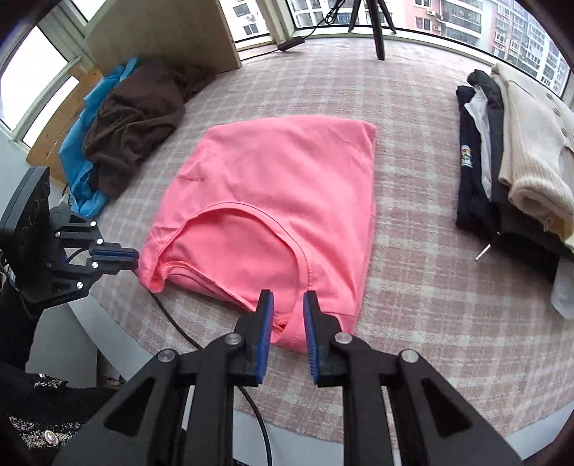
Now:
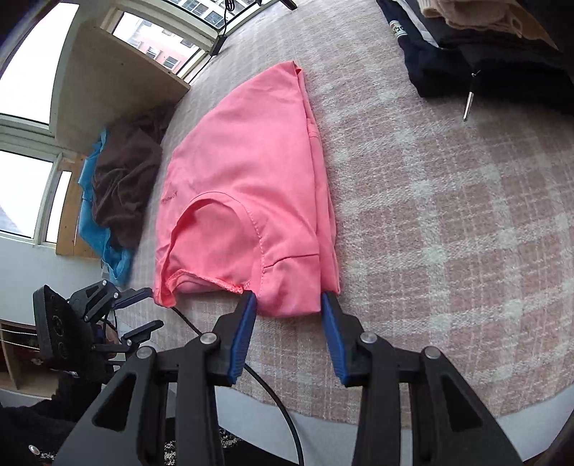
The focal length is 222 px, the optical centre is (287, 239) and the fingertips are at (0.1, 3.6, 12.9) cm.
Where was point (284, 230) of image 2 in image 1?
[337, 290]
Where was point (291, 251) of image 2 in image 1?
[338, 309]
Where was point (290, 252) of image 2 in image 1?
[337, 309]
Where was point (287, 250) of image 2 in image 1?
[335, 307]
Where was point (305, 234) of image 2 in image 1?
[351, 299]
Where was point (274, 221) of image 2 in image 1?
[330, 280]
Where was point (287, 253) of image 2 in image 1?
[334, 309]
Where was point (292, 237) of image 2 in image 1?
[342, 298]
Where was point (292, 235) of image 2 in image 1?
[343, 297]
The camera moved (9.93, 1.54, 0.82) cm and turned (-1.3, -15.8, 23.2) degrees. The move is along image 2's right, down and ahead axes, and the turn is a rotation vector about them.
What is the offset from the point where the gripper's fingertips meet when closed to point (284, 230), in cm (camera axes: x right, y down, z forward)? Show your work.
Same point in image 1: (337, 290)
Lens distortion: small
Without the rotation = (337, 290) rotated by (1.3, 15.8, -23.2) degrees = (423, 251)
Disparity in x = 423 - 284 = 139 px
Pixels from centre = 423 - 287 = 136 px
Depth = (focal length · move right - pixels from centre · move ahead) / disparity = (222 · 9.93 - 136 · 0.82) / 139 = (2204.46 - 111.52) / 139 = 2092.94 / 139 = 15.1 cm
Right of the camera = (x - centre x) · depth / focal length = (284 - 287) · 15.1 / 222 = -0.2 cm
Down from the camera = (y - centre y) · depth / focal length = (230 - 239) · 15.1 / 222 = -0.6 cm
From the fingertips = (right, down, depth) - fingertips = (-0.2, -0.6, 15.1) - (0.1, 3.6, 12.9) = (-0.3, -4.2, 2.2) cm
Between the fingers? no
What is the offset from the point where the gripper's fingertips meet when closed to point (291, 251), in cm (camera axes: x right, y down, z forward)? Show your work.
Same point in image 1: (338, 309)
Lens distortion: small
Without the rotation = (338, 309) rotated by (1.3, 15.8, -23.2) degrees = (433, 270)
Disparity in x = 433 - 291 = 142 px
Pixels from centre = 433 - 287 = 146 px
Depth = (focal length · move right - pixels from centre · move ahead) / disparity = (222 · 9.93 - 146 · 0.82) / 142 = (2204.46 - 119.72) / 142 = 2084.74 / 142 = 14.7 cm
Right of the camera = (x - centre x) · depth / focal length = (291 - 287) · 14.7 / 222 = 0.3 cm
Down from the camera = (y - centre y) · depth / focal length = (251 - 239) · 14.7 / 222 = 0.8 cm
From the fingertips = (right, down, depth) - fingertips = (0.3, 0.8, 14.7) - (0.1, 3.6, 12.9) = (0.2, -2.8, 1.8) cm
Between the fingers? no
